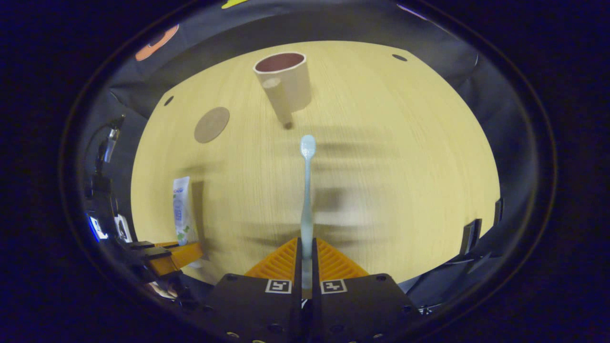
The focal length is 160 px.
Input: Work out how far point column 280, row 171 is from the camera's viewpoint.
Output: Around 22.6 centimeters.
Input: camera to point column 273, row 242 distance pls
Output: Around 19.9 centimeters.
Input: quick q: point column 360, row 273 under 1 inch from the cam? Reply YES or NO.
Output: NO.
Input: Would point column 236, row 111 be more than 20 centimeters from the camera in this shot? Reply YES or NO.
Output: YES.
